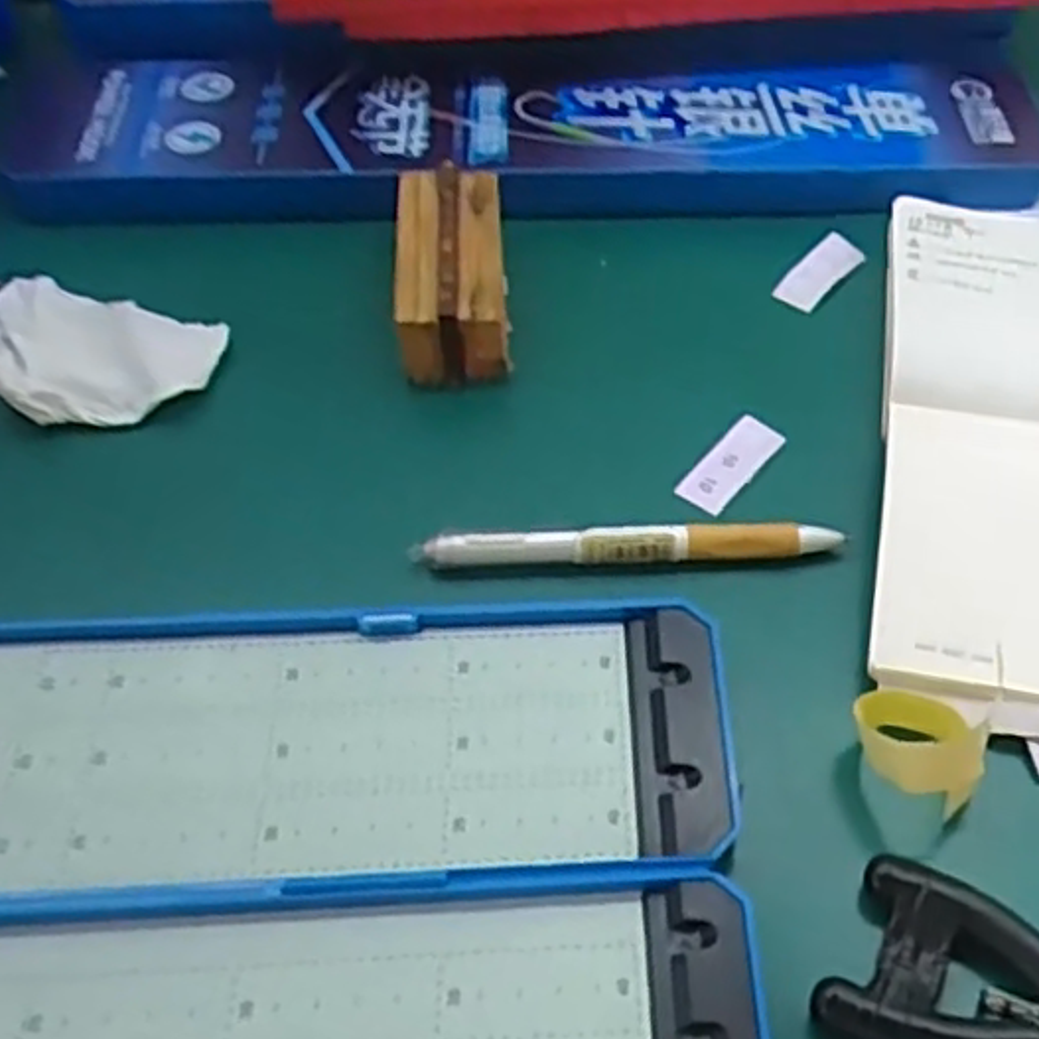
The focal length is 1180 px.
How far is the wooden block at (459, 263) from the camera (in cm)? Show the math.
Edges: (442, 164), (456, 384)
Real span: about 8.3 cm
Span in pixels = sqrt((456 - 442)^2 + (384 - 164)^2) = 220 px
Distance = focal length * real span / span in pixels = 1180 * 8.3 / 220 = 44.5 cm
